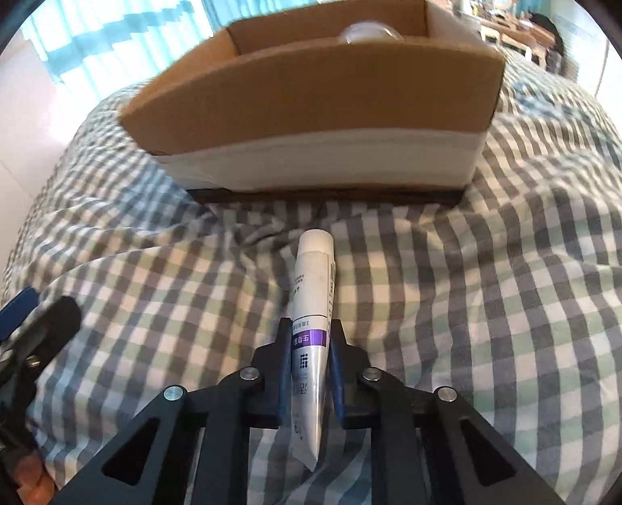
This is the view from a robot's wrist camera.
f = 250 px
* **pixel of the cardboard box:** (310,91)
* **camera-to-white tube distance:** 0.111 m
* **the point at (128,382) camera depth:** 0.091 m
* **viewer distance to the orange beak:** no orange beak in this image
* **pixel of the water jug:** not in view
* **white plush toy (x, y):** can't see any white plush toy
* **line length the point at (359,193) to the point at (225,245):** 0.094 m
